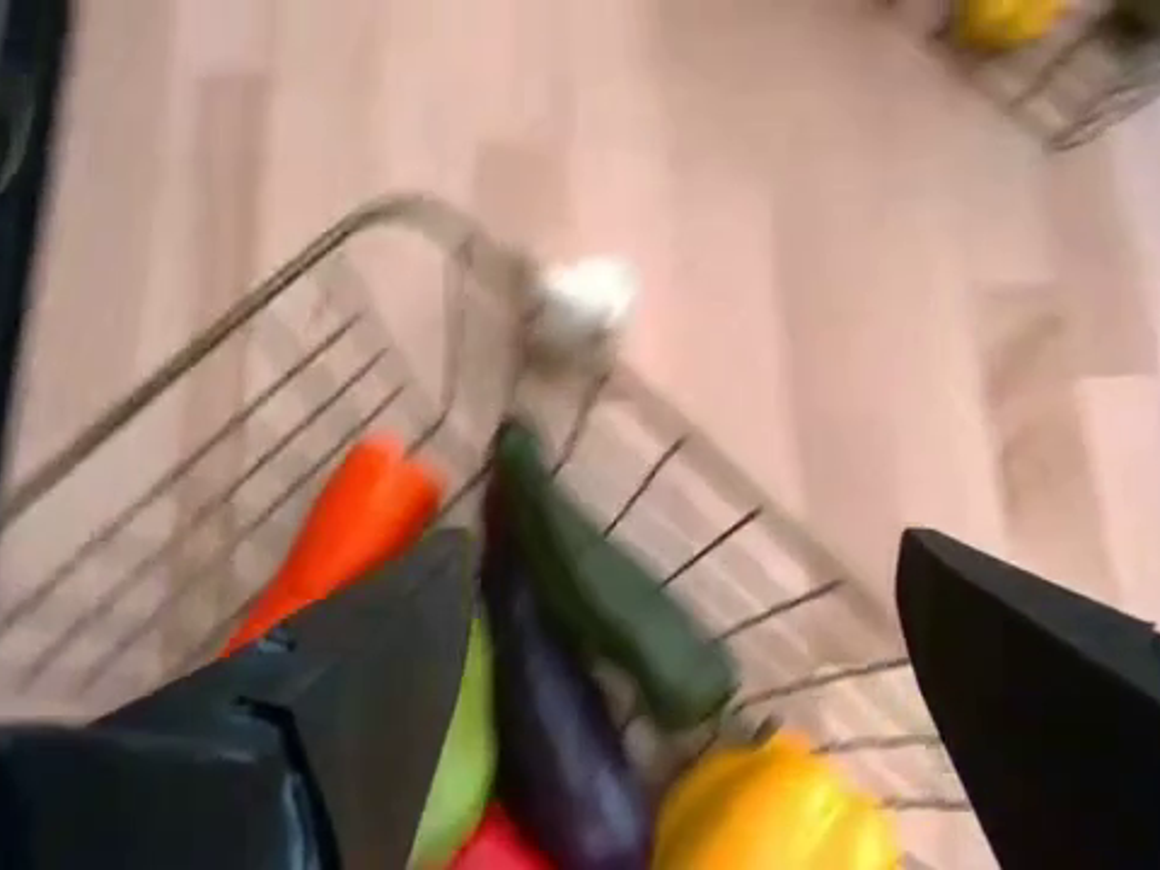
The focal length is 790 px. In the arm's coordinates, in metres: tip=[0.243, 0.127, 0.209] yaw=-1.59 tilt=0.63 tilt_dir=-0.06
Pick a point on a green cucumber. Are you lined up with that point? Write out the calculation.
Green cucumber: pixel (607, 605)
Spot straight below the gripper: (636, 619)
Offset right in the image ≈ -0.009 m
Offset up in the image ≈ 0.005 m
Image right, in the arm's axes = (cos(yaw), sin(yaw)) = (cos(-1.59), sin(-1.59)) = (-0.019, -1.000)
Image up, in the arm's axes = (-sin(yaw), cos(yaw)) = (1.000, -0.019)
Move = offset right × image right + offset up × image up = -0.009 × (-0.019, -1.000) + 0.005 × (1.000, -0.019) = (0.005, 0.009) m
New position = tip + move = (0.243, 0.127) + (0.005, 0.009) = (0.248, 0.136) m
Length of the move = √(0.005² + 0.009²) = 0.010 m
Lined up (within 0.02 m)? 0.010 < 0.02, so yes
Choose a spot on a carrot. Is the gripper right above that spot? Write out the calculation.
Carrot: pixel (378, 503)
Spot straight below the gripper: (636, 619)
Offset right in the image ≈ -0.094 m
Offset up in the image ≈ 0.041 m
Image right, in the arm's axes = (cos(yaw), sin(yaw)) = (cos(-1.59), sin(-1.59)) = (-0.019, -1.000)
Image up, in the arm's axes = (-sin(yaw), cos(yaw)) = (1.000, -0.019)
Move = offset right × image right + offset up × image up = -0.094 × (-0.019, -1.000) + 0.041 × (1.000, -0.019) = (0.043, 0.093) m
New position = tip + move = (0.243, 0.127) + (0.043, 0.093) = (0.286, 0.220) m
Length of the move = √(0.043² + 0.093²) = 0.102 m
Lined up (within 0.02 m)? 0.102 ≥ 0.02, so no
